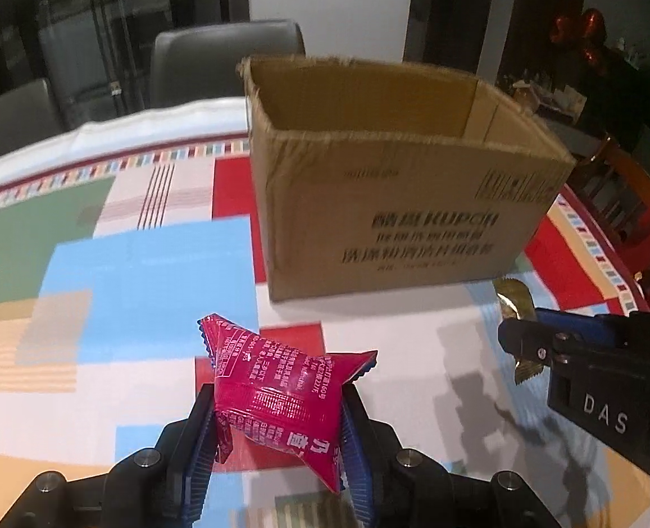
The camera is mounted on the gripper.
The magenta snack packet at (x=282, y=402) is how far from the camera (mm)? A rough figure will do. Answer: Around 93 millimeters
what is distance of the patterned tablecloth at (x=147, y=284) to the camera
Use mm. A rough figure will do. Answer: Around 272 millimeters
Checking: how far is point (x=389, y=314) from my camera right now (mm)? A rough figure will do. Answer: Around 274 millimeters
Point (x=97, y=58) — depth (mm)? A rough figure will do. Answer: Around 1004 millimeters
